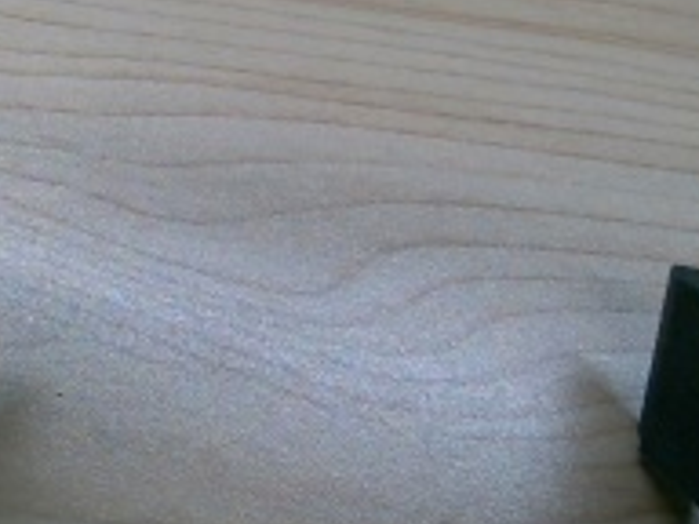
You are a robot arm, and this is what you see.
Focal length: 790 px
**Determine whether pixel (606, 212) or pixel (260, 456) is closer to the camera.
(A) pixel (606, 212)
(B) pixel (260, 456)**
(B) pixel (260, 456)

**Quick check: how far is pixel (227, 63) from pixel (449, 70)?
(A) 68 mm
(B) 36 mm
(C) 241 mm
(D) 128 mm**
(B) 36 mm

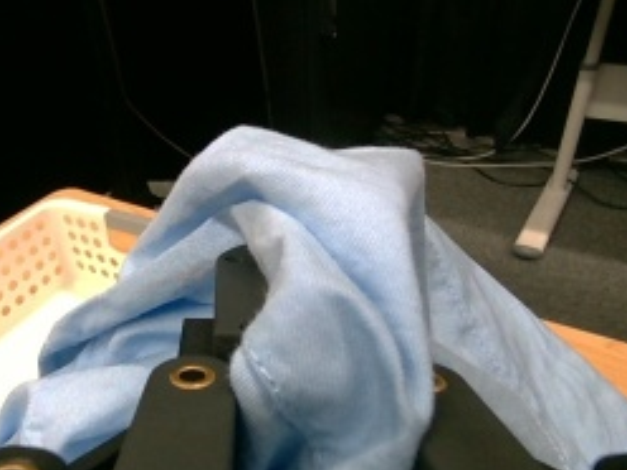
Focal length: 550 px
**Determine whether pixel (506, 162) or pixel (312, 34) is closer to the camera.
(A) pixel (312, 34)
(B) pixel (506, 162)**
(A) pixel (312, 34)

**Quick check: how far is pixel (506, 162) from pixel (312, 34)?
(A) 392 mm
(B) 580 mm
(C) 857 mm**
(C) 857 mm

